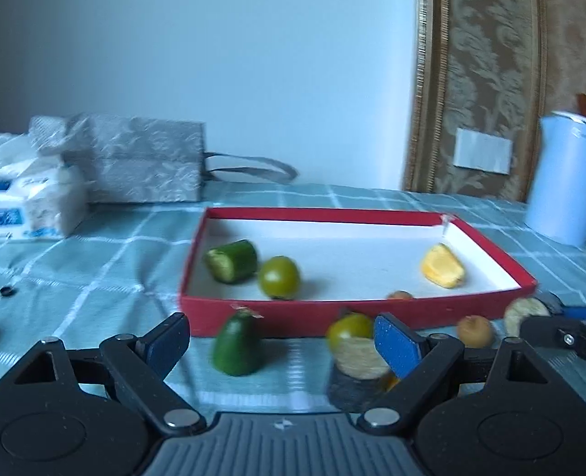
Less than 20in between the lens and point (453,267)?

Yes.

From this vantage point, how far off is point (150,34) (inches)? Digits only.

24.8

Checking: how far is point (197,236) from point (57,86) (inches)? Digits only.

27.7

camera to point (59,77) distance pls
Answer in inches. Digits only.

24.9

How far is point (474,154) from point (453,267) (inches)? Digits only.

21.4

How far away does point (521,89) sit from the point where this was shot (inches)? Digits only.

26.4

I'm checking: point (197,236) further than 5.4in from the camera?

Yes.

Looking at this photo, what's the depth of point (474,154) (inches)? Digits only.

28.3

